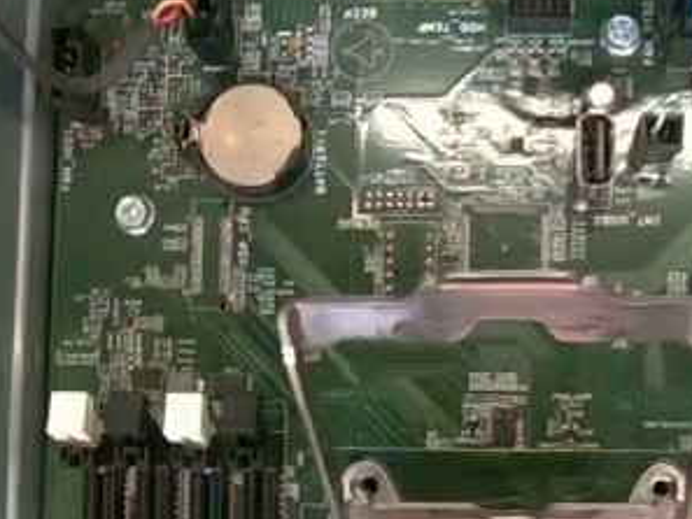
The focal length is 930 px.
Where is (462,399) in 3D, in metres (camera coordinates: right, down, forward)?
(0.022, 0.026, 0.173)

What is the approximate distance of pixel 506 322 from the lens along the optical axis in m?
0.174

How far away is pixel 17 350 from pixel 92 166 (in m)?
0.039

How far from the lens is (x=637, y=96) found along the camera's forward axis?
7.01 inches

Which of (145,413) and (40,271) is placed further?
(40,271)

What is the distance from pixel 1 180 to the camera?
0.600ft

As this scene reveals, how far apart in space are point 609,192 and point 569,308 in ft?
0.078

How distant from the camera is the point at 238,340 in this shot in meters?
0.183

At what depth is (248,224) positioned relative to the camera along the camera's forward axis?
0.187 m

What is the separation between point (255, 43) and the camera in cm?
19.4

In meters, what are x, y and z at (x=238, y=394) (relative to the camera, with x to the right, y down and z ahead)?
(-0.019, 0.024, 0.169)

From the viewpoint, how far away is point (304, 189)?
0.611 feet

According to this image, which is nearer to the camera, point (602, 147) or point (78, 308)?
point (602, 147)

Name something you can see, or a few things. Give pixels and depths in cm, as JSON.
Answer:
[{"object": "cpu cover", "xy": [513, 306], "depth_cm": 17.4}, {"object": "coin battery", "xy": [245, 136], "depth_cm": 18.4}]

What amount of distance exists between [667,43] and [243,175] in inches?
3.29

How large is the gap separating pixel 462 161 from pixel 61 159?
7.9 centimetres

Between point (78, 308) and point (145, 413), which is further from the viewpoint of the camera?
point (78, 308)

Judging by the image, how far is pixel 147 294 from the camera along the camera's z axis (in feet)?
0.616
